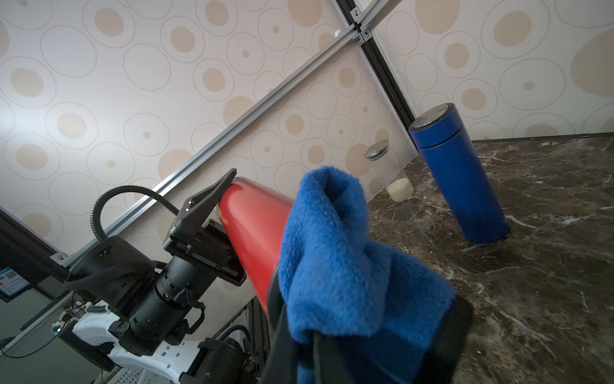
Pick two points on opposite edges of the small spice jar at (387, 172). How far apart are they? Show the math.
True span ≈ 6.1 cm
Opposite edges: (379, 177), (400, 165)
Span in pixels = sqrt((400 - 379)^2 + (177 - 165)^2) = 24 px
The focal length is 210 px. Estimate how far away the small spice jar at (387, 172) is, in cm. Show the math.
Depth = focal length * true span / span in pixels = 210 * 6.1 / 24 = 53.4 cm
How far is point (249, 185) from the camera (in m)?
0.23
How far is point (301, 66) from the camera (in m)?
0.62
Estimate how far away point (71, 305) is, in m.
0.70
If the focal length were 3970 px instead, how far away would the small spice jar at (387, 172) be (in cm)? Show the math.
Depth = focal length * true span / span in pixels = 3970 * 6.1 / 24 = 1009.0 cm
